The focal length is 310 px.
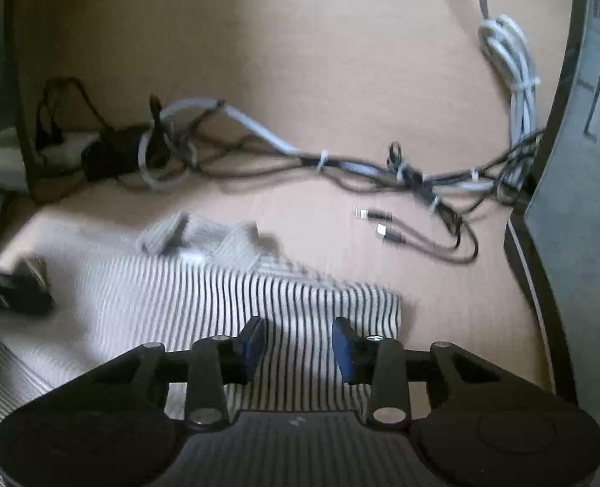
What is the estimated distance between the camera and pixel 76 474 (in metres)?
0.034

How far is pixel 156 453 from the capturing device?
0.046 m

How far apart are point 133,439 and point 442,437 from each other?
5.9 centimetres

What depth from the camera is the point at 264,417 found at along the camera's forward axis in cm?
6.0

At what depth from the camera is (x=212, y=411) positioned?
0.196 feet

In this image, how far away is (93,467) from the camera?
0.123ft

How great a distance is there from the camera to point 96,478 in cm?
3.5

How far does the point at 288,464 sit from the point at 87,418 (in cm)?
4.3

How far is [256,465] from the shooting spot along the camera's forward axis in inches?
1.83

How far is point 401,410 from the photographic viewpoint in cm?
6.0

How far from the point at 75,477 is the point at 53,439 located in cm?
1.2

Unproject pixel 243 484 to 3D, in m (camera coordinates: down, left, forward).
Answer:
(0.040, 0.009, 0.042)

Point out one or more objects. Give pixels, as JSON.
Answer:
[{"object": "dark computer case", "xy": [579, 177]}]

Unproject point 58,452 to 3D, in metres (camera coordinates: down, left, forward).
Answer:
(0.039, 0.045, 0.037)
